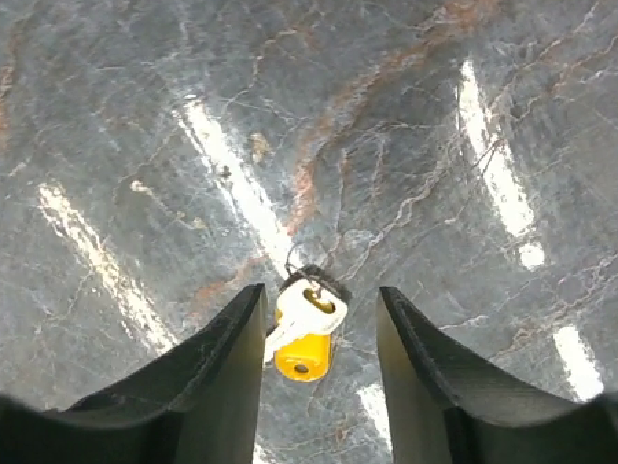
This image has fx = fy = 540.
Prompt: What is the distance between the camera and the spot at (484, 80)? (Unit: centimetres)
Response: approximately 16.1 cm

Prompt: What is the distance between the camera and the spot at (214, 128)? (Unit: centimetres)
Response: approximately 18.1 cm

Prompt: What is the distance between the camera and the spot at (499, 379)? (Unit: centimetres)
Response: approximately 8.3 cm

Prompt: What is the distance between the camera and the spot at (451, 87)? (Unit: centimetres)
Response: approximately 16.3 cm

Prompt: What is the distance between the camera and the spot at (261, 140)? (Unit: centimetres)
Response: approximately 18.1 cm

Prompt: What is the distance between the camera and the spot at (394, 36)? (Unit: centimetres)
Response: approximately 15.9 cm

